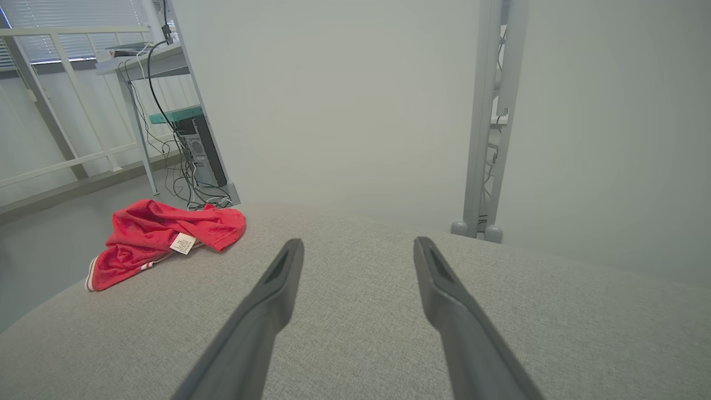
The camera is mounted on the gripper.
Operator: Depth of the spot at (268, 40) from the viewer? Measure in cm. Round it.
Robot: 74 centimetres
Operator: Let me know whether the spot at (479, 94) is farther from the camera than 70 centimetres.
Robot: nope
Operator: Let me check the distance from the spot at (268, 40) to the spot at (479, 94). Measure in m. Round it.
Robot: 0.58 metres
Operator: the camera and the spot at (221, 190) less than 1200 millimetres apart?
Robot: nope
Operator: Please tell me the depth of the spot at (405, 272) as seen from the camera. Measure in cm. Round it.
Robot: 33 centimetres
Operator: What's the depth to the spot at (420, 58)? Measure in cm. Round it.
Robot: 56 centimetres
